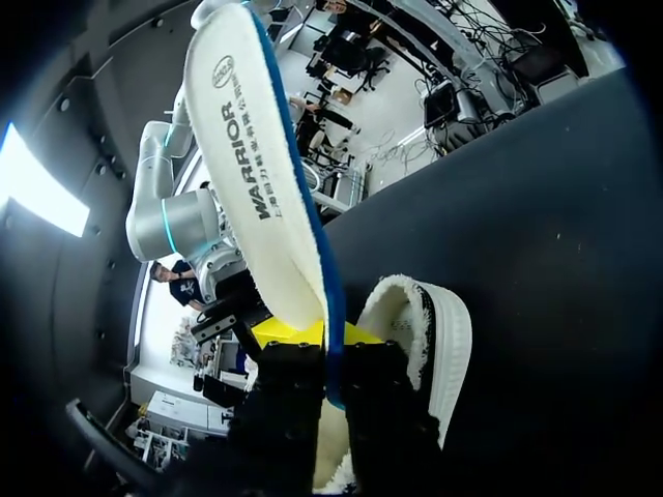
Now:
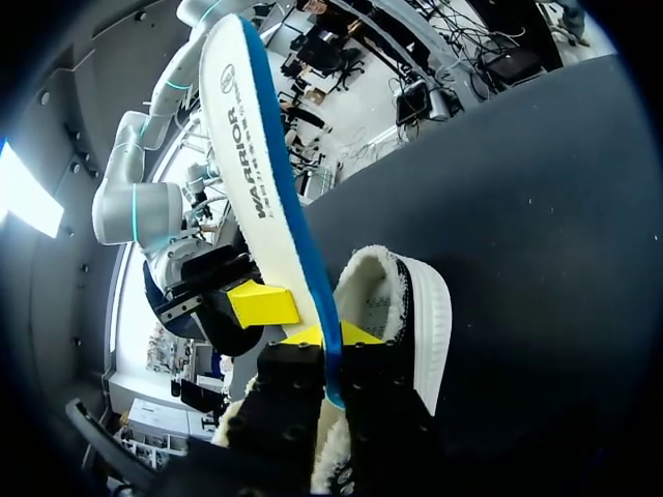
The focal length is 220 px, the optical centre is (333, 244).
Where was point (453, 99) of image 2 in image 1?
[480, 100]
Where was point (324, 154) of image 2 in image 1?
[353, 156]
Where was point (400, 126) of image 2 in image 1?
[428, 129]
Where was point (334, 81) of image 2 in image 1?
[360, 81]
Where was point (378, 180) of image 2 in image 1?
[407, 199]
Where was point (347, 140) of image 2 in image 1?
[376, 141]
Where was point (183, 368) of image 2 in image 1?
[208, 363]
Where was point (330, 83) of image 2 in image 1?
[357, 83]
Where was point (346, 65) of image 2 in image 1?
[371, 65]
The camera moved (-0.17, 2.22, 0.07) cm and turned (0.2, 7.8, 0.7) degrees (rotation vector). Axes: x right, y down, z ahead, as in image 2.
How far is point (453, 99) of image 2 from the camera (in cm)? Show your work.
Match in image 1: (480, 100)
Lens distortion: too large to triangulate
Depth by eye ≈ 83.3 cm
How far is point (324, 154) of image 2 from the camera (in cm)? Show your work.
Match in image 1: (353, 156)
Lens distortion: small
With the camera's turn undone = (353, 156) rotated by (-0.2, -7.8, -0.7) degrees = (322, 157)
Shift in y = 157 - 154 = 3 px, too small to triangulate
Depth by eye ≈ 246.1 cm
